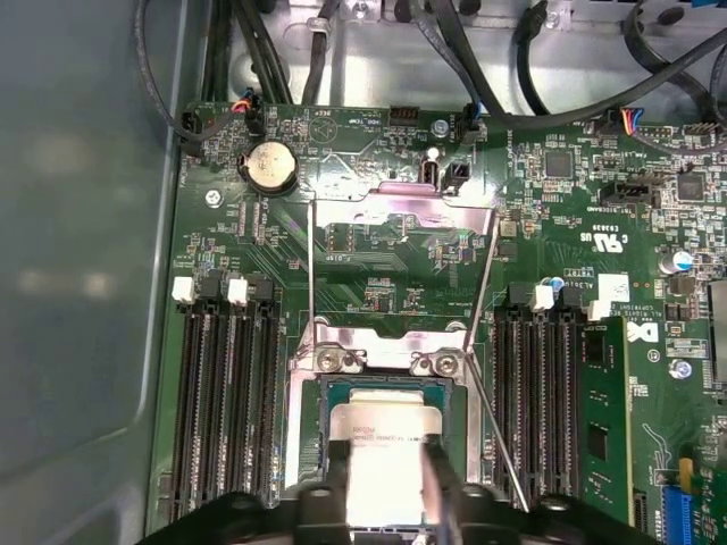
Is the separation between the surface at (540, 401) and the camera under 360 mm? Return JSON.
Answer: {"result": true}
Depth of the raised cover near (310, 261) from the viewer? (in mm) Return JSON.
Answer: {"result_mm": 184}
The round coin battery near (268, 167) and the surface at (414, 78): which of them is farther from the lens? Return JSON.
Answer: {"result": "surface at (414, 78)"}
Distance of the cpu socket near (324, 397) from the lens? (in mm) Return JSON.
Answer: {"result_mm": 174}
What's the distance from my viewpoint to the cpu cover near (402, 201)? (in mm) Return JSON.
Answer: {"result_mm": 188}
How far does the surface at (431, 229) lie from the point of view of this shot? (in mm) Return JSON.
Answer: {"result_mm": 189}
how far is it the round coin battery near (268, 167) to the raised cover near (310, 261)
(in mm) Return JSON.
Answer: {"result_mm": 42}
